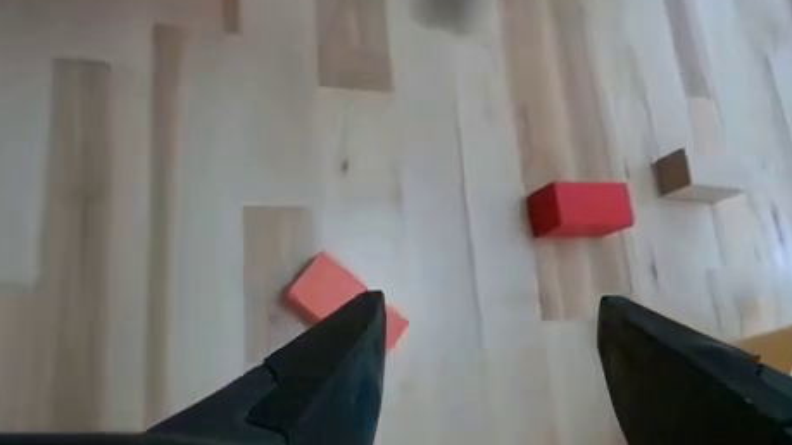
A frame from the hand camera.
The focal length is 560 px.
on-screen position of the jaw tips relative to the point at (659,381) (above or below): Above
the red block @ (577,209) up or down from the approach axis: Down
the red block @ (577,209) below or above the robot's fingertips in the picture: Above
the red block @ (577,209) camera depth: 0.347 metres
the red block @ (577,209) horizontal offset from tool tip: Right by 0.071 metres
